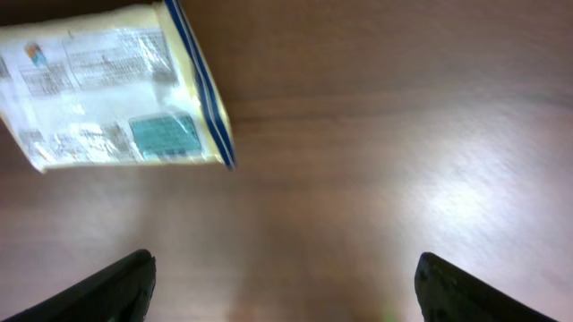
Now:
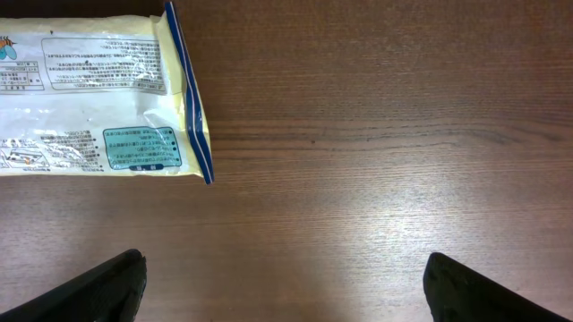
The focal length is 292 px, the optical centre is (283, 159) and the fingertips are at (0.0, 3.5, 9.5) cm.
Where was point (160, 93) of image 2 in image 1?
[173, 82]
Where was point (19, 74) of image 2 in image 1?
[52, 78]
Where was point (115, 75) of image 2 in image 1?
[131, 69]
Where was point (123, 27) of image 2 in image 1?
[129, 18]
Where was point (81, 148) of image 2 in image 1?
[113, 138]
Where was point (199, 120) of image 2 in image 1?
[214, 105]
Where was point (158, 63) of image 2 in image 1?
[166, 52]
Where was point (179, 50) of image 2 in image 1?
[184, 38]
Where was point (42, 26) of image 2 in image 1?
[60, 27]
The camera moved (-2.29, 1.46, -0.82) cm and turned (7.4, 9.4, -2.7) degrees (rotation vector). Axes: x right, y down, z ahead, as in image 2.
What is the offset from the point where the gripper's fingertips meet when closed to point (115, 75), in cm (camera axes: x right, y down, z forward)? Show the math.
Same point in image 1: (131, 69)
Lens distortion: small
Corrected for the turn = (131, 69) rotated by (-7.4, -9.4, 2.7) degrees = (75, 93)
Parallax in x = 75 − 115 = -40 px
Pixels from centre = 75 − 283 = -208 px
Depth = (focal length × move right − pixels from centre × move ahead) / parallax = (292 × (-2.29) − (-208) × (-0.82)) / (-40) = (-668.68 − 170.56) / (-40) = -839.24 / (-40) = 21.0 cm
Right of the camera ≈ -12.3 cm
Down from the camera ≈ -6.1 cm
From the fingertips = (right, down, depth) − fingertips = (-12.3, -6.1, 21.0) − (0.0, 3.5, 9.5) = (-12.3, -9.6, 11.5) cm
Would closing now pinch that exact spot? no
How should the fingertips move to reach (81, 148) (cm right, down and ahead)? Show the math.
Same point in image 1: (113, 138)
Lens distortion: small
Corrected for the turn = (113, 138) rotated by (-7.4, -9.4, 2.7) degrees = (42, 165)
Parallax in x = 42 − 81 = -39 px
Pixels from centre = 42 − 283 = -241 px
Depth = (focal length × move right − pixels from centre × move ahead) / parallax = (292 × (-2.29) − (-241) × (-0.82)) / (-39) = (-668.68 − 197.62) / (-39) = -866.3 / (-39) = 22.2 cm
Right of the camera ≈ -15.6 cm
Down from the camera ≈ -0.8 cm
From the fingertips = (right, down, depth) − fingertips = (-15.6, -0.8, 22.2) − (0.0, 3.5, 9.5) = (-15.6, -4.3, 12.7) cm
Would closing now pinch that exact spot? no
